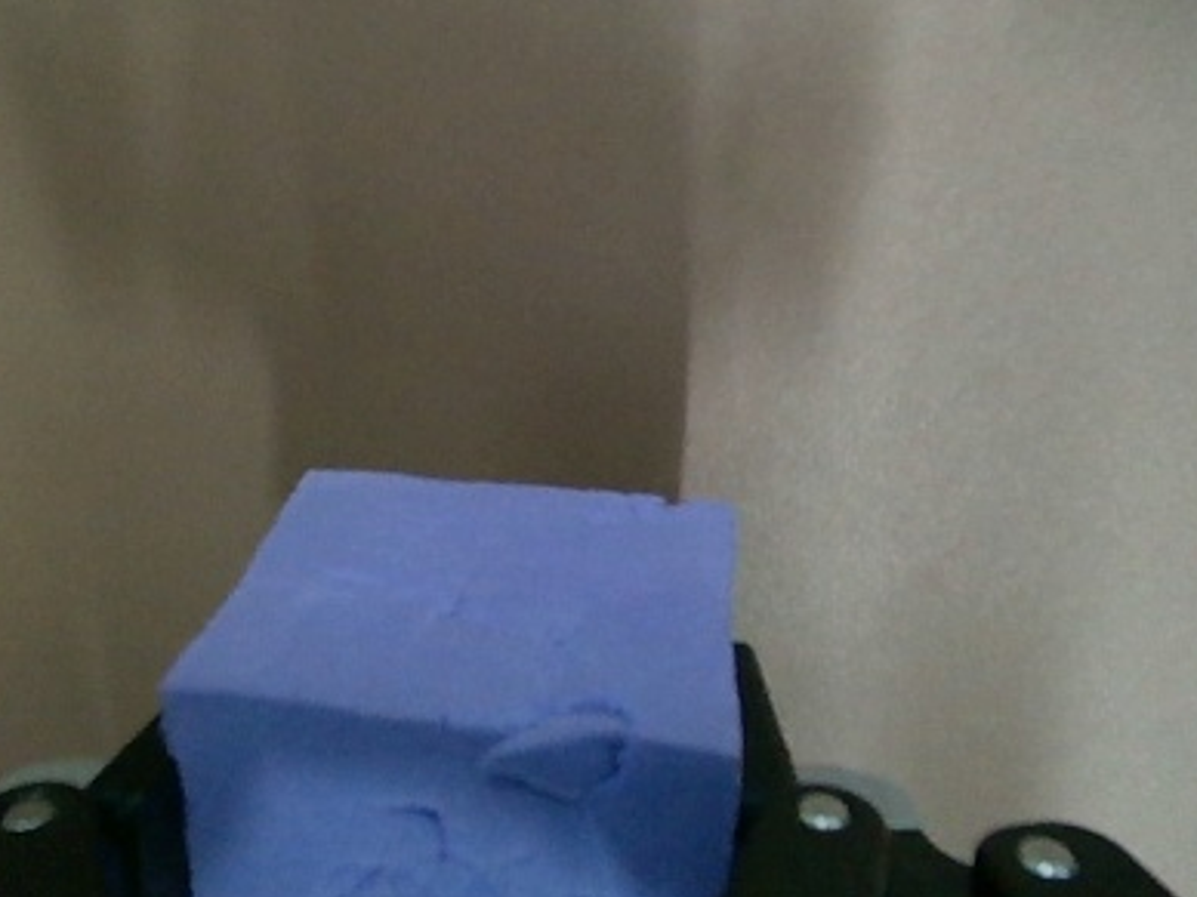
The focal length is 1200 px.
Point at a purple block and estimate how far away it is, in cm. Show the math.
Position in the image: (458, 719)
Endpoints: (171, 742), (738, 742)
Apparent size = 738 - 171 = 567 px
Physical size ≈ 5.7 cm
Distance = focal length * physical size / apparent size = 1200 * 5.7 / 567 = 12.1 cm
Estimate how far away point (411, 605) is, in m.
0.133
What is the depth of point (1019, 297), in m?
0.194
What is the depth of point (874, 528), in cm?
20.7
